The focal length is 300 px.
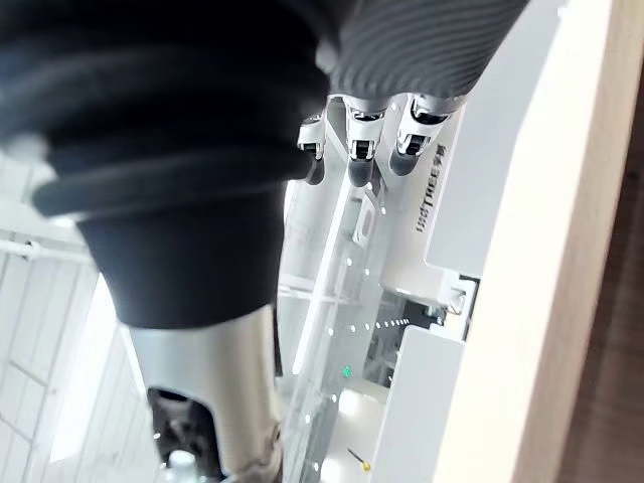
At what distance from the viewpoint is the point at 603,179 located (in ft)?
0.48

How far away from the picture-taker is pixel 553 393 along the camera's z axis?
13.6 cm

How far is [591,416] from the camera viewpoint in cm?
15.3

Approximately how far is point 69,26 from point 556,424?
0.21 meters

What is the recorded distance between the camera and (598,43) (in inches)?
5.74

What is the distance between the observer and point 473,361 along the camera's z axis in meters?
0.21

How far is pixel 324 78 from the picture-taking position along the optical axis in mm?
63

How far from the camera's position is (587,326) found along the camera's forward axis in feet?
0.49

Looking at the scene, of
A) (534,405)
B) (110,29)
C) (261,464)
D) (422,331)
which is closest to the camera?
(110,29)

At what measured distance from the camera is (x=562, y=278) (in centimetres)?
13.3

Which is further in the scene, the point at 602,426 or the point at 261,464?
the point at 602,426

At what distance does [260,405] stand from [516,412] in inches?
5.15

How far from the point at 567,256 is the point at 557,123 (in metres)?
0.07

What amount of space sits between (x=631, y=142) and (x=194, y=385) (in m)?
0.25

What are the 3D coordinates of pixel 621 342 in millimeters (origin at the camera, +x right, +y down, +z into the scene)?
(164, 47, 157)

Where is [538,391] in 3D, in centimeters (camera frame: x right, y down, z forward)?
(9.8, 6.0, 13.0)

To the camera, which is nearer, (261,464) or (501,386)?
(261,464)

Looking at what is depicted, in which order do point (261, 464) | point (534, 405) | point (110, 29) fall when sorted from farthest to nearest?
point (534, 405)
point (261, 464)
point (110, 29)

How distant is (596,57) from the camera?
0.14 m

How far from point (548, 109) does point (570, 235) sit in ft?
0.24

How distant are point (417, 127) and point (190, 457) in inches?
5.94

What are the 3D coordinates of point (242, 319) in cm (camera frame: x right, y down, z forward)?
(-1.3, 1.2, 5.4)
